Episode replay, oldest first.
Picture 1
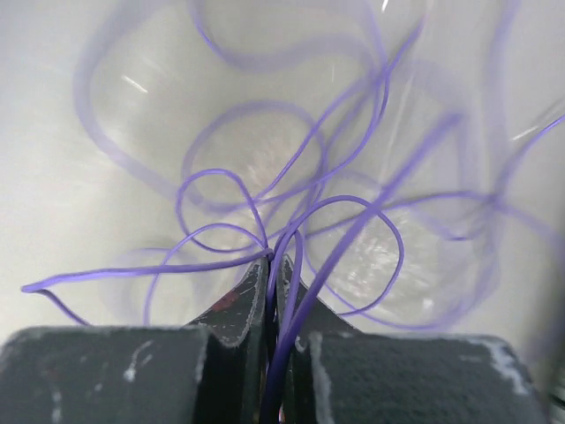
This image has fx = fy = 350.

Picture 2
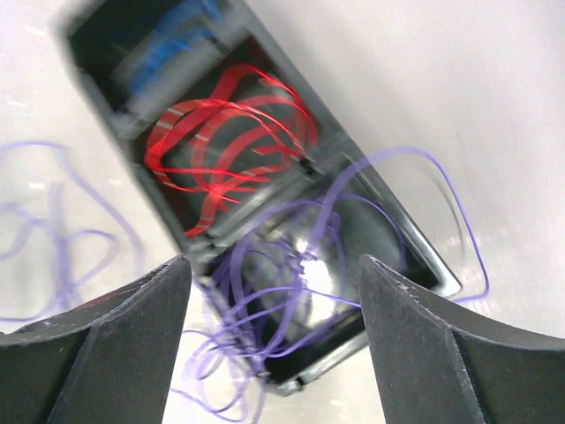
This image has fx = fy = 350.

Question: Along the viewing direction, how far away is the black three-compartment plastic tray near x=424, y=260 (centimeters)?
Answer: approximately 21.8 cm

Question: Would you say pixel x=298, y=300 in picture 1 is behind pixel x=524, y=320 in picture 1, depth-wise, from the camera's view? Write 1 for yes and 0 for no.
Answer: 0

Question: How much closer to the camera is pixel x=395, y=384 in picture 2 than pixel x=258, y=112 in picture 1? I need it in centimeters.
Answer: 10.4 cm

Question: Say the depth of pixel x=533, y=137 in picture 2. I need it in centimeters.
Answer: approximately 27.2 cm

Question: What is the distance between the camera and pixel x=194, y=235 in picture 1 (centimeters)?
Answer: approximately 22.5 cm

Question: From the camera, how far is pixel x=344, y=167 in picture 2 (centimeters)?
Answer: approximately 23.3 cm

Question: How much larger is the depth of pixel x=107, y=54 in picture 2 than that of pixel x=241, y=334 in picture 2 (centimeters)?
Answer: approximately 4.9 cm

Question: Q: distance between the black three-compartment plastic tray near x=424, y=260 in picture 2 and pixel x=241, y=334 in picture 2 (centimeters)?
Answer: approximately 15.7 cm

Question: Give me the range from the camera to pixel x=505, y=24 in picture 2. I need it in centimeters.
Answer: approximately 28.0 cm

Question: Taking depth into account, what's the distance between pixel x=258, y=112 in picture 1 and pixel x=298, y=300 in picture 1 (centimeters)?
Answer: approximately 14.1 cm

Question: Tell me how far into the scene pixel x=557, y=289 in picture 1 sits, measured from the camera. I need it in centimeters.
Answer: approximately 21.2 cm

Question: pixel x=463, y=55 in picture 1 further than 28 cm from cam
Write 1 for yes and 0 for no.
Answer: 0

